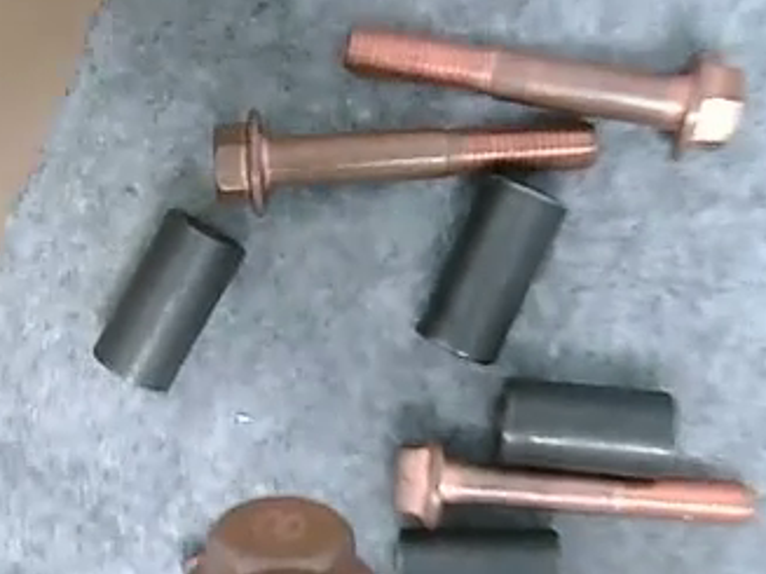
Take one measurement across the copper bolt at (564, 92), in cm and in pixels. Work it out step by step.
Physical span ≈ 6.1 cm
Opposite edges: (413, 81), (743, 106)
Span in pixels = √((743 - 413)² + (106 - 81)²) = 331 px
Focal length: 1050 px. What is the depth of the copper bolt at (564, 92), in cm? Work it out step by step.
Distance = focal length · physical span / span in pixels = 1050 · 6.1 / 331 = 19.4 cm
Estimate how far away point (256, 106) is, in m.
0.216
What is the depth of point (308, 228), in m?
0.220
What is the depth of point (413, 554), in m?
0.218
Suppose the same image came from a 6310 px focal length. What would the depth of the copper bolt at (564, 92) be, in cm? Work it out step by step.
Distance = focal length · physical span / span in pixels = 6310 · 6.1 / 331 = 116.3 cm
